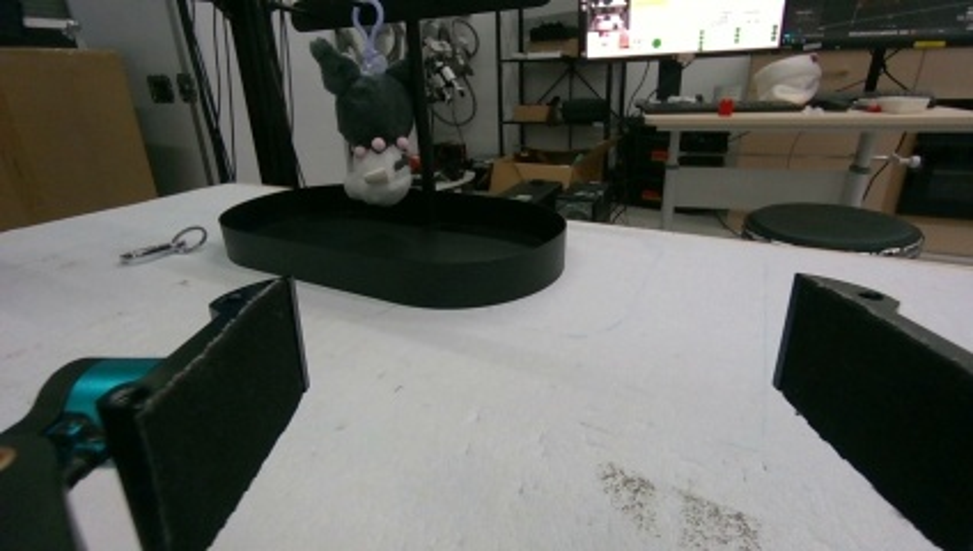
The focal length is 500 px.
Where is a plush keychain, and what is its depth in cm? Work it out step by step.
Location: (370, 86)
Opposite edges: (336, 114), (409, 95)
Span in pixels = sqrt((409 - 336)^2 + (114 - 95)^2) = 75 px
Actual span: about 6.1 cm
Depth = focal length * actual span / span in pixels = 500 * 6.1 / 75 = 40.7 cm
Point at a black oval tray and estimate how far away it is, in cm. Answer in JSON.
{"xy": [450, 249], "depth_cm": 40.0}
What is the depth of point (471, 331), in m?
0.275
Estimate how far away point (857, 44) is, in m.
1.433
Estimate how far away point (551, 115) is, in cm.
291.3
